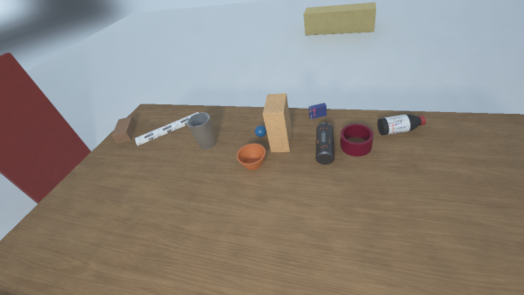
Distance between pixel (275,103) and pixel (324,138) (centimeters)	17.3
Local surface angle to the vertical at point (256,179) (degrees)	90
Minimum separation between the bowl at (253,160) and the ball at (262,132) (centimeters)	6.8
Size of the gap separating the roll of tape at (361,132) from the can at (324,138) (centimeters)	1.9
